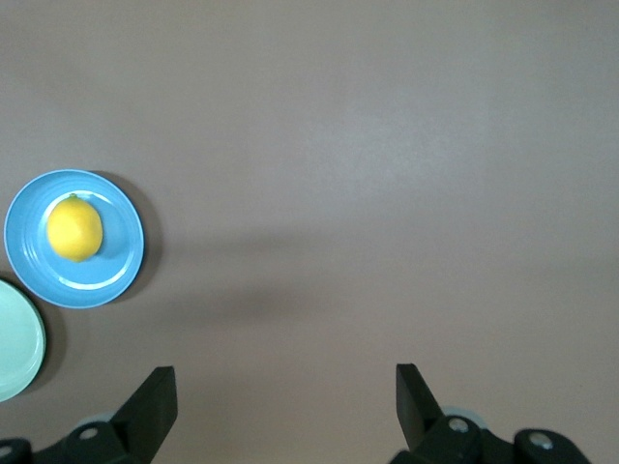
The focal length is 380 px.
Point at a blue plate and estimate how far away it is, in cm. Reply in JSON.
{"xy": [91, 282], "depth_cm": 54.2}
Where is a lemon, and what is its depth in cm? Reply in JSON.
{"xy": [73, 222], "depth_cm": 48.2}
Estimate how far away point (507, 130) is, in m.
0.513
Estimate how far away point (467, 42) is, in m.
0.501
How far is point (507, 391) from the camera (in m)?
0.558
